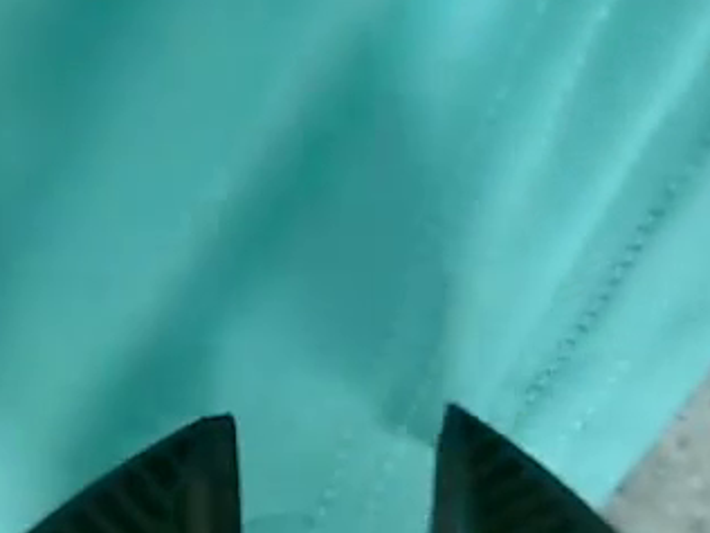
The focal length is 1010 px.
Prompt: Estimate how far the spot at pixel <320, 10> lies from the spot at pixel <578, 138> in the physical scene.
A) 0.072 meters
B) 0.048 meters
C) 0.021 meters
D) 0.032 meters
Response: D) 0.032 meters

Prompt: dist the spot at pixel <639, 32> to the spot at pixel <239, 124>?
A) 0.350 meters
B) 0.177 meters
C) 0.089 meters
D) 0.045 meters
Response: D) 0.045 meters

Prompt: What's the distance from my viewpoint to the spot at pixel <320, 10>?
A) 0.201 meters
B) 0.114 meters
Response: B) 0.114 meters

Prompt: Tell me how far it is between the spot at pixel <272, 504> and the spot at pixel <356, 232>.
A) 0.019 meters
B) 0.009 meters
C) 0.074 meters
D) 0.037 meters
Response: D) 0.037 meters

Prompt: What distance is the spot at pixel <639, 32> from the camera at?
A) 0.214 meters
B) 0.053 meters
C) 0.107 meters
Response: C) 0.107 meters

